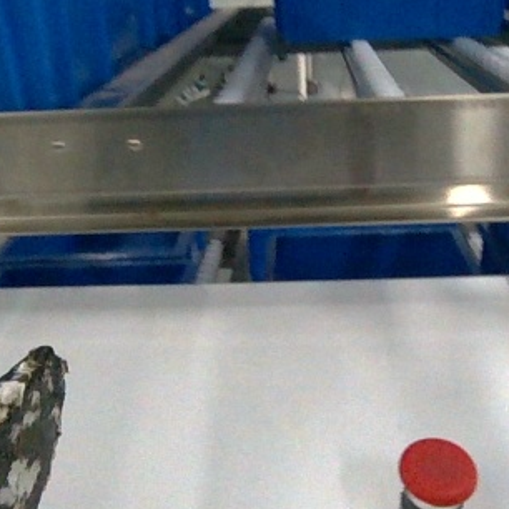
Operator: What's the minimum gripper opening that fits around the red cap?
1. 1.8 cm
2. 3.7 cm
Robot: 2
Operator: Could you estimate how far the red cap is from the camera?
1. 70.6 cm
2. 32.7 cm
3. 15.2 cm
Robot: 2
